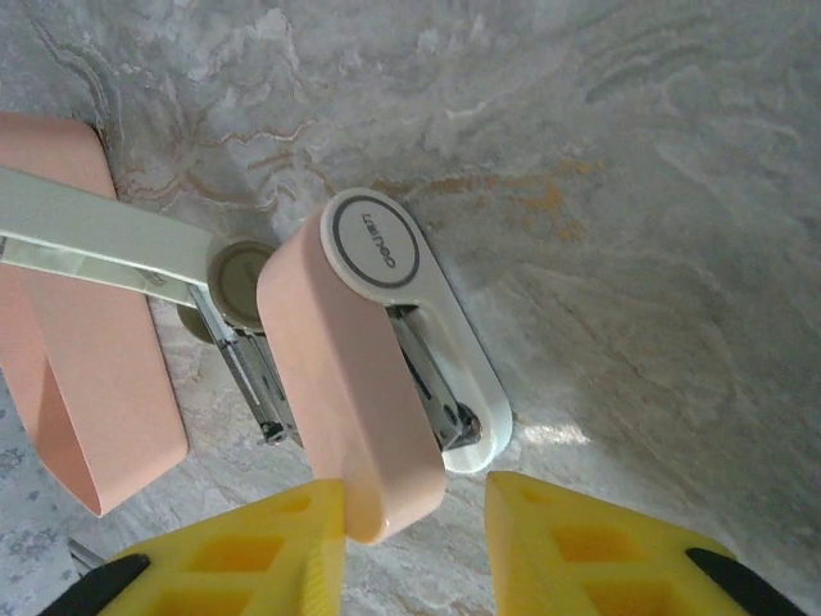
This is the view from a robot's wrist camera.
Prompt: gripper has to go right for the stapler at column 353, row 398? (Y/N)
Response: N

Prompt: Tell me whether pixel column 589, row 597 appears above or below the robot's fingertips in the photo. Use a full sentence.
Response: In the photo, pixel column 589, row 597 is below the robot's fingertips.

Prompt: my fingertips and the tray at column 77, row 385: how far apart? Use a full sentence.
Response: The Euclidean distance from the gripper fingertips to the tray at column 77, row 385 is 17.7 cm.

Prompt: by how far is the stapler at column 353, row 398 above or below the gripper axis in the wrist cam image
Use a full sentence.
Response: In the wrist camera image, the vertical offset of the stapler at column 353, row 398 from the gripper's pointing line is 2.0 cm up.

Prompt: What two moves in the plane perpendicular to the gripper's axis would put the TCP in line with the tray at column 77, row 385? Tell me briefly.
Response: Move the gripper 13.8 cm left and 4.3 cm down.

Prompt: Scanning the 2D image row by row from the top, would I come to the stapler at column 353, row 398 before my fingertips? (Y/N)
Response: Y.

